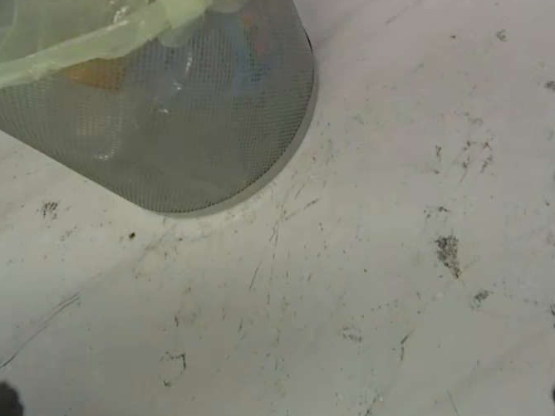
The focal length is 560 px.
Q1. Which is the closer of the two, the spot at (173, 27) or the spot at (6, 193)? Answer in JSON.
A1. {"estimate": "spot at (173, 27)"}

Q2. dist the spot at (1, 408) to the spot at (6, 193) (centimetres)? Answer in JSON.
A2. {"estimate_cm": 51.2}

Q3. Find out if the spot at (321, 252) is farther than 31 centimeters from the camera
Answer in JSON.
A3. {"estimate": true}

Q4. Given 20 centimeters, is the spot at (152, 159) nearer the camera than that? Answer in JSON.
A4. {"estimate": false}

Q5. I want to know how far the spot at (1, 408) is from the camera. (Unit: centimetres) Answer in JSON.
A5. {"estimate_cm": 9.8}

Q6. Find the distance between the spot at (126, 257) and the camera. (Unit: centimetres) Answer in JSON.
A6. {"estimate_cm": 48.6}

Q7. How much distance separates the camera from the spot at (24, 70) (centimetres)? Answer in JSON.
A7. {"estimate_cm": 23.8}

